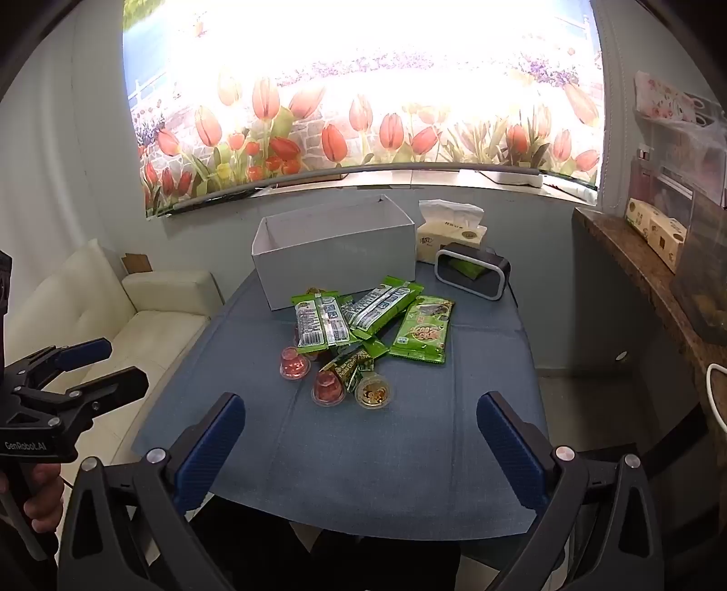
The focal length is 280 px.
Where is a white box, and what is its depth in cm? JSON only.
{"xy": [344, 247], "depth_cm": 46.5}
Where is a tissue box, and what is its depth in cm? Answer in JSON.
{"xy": [432, 234], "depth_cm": 53.1}
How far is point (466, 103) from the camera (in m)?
0.484
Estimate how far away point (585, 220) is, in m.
0.503
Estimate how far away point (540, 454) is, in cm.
6.3
